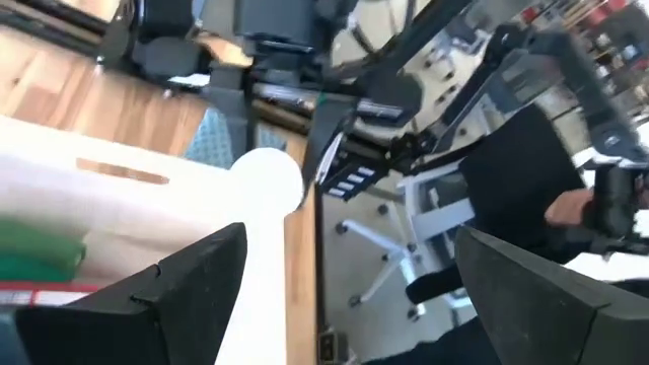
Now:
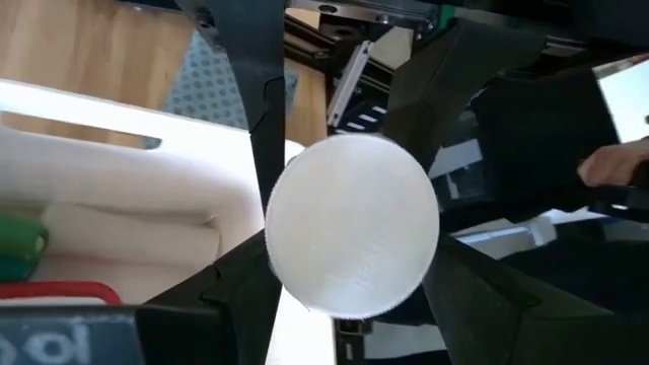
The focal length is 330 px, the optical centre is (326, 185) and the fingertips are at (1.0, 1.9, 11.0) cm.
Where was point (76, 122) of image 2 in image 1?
[119, 164]
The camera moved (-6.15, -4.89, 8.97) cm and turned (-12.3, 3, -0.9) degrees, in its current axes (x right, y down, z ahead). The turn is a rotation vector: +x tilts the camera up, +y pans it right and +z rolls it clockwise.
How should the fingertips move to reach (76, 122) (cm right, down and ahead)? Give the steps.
In image 1: (119, 164)
Lens distortion: small
Without the rotation = (119, 164) rotated by (12.3, -3, 0.9) degrees = (86, 85)
Shift in y = 85 - 122 = -37 px
Pixels from centre = 85 - 185 = -100 px
Depth = (focal length * move down - pixels from centre * move ahead) / shift = (330 * (-4.89) - (-100) * 8.97) / (-37) = (-1613.7 - (-897)) / (-37) = -716.7 / (-37) = 19.4 cm
Right of the camera ~ -15.0 cm
Down from the camera ~ -3.8 cm
From the fingertips = (right, down, depth) - fingertips = (-15.0, -3.8, 19.4) - (1.0, 1.9, 11.0) = (-16.0, -5.7, 8.4) cm
If I closed now, would that point be between the fingertips? no
